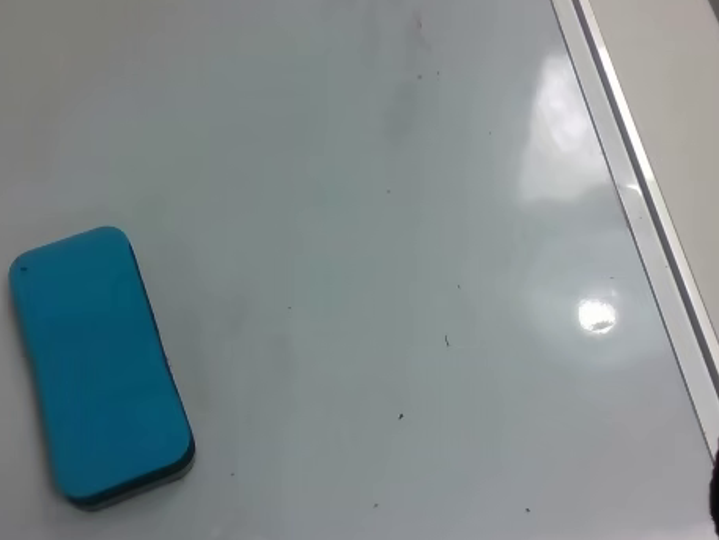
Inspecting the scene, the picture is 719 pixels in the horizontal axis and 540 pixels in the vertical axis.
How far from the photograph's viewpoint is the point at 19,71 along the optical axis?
0.477 m

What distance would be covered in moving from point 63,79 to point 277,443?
8.95 inches

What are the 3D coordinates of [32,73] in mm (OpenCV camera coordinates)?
(-168, -101, 476)

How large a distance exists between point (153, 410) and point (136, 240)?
0.092m

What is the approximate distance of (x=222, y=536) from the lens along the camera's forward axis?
35.2 centimetres

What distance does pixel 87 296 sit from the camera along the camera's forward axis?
0.394m

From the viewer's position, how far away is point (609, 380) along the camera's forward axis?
15.31 inches

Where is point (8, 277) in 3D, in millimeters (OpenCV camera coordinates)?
(-150, 3, 399)

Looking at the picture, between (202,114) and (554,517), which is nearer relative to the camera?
(554,517)

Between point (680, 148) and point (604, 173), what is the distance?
4.0 cm

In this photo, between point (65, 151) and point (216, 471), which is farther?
point (65, 151)

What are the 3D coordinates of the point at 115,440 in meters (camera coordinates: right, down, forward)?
(-0.092, 0.064, 0.358)

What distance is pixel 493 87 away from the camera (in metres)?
0.477

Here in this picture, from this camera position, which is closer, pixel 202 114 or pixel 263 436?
pixel 263 436

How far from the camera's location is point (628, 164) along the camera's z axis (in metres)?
0.450

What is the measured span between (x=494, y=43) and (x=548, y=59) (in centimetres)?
2.9

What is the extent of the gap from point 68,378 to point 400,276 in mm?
145

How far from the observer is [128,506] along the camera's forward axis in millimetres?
358

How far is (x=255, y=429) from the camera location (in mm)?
375

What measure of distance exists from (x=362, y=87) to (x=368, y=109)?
0.050ft

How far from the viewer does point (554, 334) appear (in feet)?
1.311
